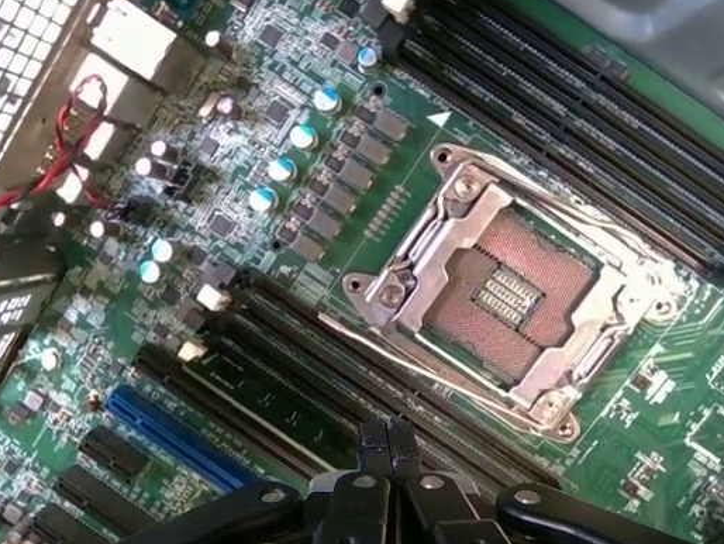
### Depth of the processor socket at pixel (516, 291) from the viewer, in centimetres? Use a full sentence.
The processor socket at pixel (516, 291) has a depth from the camera of 19.9 centimetres.

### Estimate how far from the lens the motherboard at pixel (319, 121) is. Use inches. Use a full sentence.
The estimated depth of the motherboard at pixel (319, 121) from the camera is 7.8 inches.

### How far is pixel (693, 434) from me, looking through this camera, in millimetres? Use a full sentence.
The z-distance from the camera to pixel (693, 434) is 200 millimetres.

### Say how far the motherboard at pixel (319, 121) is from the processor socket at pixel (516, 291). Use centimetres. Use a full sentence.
Measured point to point, the motherboard at pixel (319, 121) and the processor socket at pixel (516, 291) are 9.3 centimetres apart.

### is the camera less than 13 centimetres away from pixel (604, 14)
No

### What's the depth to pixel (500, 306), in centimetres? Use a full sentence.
Pixel (500, 306) is at a depth of 20.0 centimetres.

